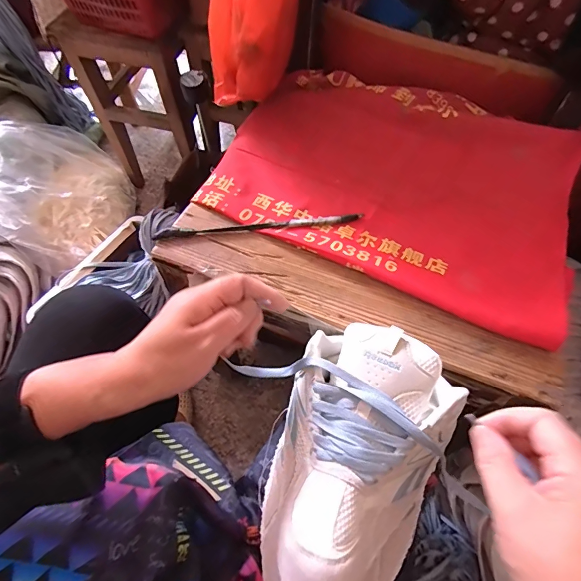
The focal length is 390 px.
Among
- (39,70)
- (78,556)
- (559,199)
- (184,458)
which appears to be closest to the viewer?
(78,556)

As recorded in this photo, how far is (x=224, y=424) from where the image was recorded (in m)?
0.787

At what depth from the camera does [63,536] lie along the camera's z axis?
1.028 feet

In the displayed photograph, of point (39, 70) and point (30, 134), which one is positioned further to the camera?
point (39, 70)

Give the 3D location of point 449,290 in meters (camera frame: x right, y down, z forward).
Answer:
(0.163, 0.000, 0.398)

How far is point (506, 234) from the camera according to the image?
16.99 inches

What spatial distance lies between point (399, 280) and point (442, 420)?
0.482 feet

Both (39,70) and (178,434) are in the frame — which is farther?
(39,70)

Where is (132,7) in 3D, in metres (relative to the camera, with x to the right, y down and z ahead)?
(-0.272, -0.487, 0.661)

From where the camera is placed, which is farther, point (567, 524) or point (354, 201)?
point (354, 201)

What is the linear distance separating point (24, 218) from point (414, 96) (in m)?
0.784

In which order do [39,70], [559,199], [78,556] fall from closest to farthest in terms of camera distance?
[78,556] < [559,199] < [39,70]

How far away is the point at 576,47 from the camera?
0.444 metres

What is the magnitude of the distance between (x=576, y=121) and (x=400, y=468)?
45.5 centimetres

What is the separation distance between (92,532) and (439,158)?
0.520m

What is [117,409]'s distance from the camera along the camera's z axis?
0.279 metres

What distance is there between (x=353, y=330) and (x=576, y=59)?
43.1 centimetres

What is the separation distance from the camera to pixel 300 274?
41.6 centimetres

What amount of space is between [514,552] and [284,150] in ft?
1.497

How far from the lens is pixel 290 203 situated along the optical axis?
459mm

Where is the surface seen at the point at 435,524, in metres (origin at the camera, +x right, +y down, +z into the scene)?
(0.241, 0.390, 0.655)

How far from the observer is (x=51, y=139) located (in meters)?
0.913

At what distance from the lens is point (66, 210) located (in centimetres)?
89.3
